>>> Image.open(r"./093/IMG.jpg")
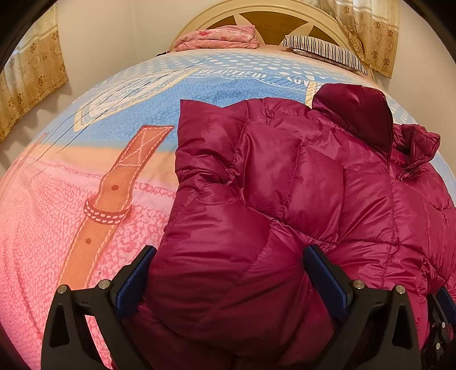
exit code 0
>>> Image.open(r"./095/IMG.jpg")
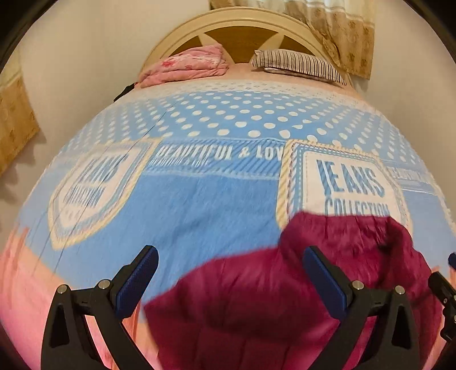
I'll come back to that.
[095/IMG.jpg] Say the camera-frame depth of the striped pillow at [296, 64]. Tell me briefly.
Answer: 0.811 m or so.
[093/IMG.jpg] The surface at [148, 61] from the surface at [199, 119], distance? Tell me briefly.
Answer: Somewhere around 0.974 m.
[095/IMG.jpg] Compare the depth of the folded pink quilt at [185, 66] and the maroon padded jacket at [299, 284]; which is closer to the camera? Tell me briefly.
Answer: Looks like the maroon padded jacket.
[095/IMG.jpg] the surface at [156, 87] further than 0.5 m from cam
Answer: Yes.
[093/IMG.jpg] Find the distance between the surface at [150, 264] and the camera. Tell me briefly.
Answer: The surface at [150, 264] sits about 0.084 m away.
